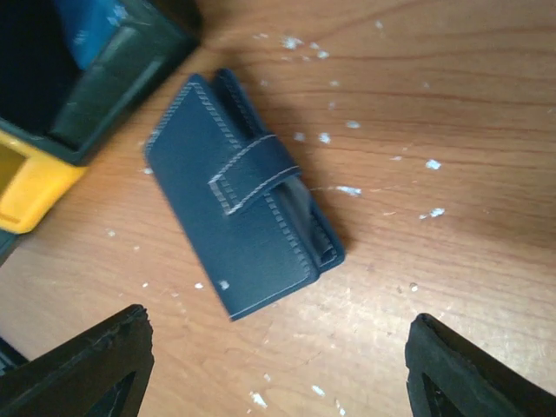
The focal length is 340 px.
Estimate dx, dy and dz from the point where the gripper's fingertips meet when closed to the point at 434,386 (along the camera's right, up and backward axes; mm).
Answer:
(38, -12, 12)

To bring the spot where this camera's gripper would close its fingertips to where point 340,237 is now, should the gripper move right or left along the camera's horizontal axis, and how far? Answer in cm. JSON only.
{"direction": "right", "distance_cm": 2.7}

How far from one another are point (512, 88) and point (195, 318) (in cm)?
20.4

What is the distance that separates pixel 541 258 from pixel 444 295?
0.114 ft

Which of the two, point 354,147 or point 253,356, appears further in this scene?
point 253,356

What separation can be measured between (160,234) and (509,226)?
192mm

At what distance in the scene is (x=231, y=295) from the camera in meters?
0.166

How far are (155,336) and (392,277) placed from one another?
7.45 inches

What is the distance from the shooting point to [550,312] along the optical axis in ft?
0.369

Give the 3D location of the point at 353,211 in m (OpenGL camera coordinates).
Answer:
(0.032, -0.002, -0.145)

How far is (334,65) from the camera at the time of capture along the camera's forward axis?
13.7cm

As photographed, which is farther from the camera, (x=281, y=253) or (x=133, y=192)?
(x=133, y=192)

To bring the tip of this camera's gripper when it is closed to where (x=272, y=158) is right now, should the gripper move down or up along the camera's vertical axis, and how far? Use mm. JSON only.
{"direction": "up", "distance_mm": 53}

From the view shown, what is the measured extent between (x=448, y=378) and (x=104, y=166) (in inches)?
9.73

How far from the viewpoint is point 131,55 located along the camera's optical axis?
0.488 feet

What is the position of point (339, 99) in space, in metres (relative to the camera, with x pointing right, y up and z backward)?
(0.025, 0.044, -0.139)

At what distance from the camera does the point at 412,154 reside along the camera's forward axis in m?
0.127

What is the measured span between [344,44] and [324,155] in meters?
0.045

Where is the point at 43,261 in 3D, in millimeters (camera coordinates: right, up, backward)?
(-239, -56, -344)

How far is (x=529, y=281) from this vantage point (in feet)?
0.374

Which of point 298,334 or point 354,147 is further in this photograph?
point 298,334

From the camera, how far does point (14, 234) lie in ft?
0.930

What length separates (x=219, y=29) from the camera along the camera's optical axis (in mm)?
166

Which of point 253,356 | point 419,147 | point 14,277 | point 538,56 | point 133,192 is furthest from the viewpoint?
point 14,277

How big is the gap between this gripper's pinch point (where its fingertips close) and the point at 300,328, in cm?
8.4

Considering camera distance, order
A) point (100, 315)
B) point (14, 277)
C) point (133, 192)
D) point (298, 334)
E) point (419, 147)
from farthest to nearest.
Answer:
point (14, 277) → point (100, 315) → point (133, 192) → point (298, 334) → point (419, 147)

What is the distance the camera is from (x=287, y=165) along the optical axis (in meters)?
0.142
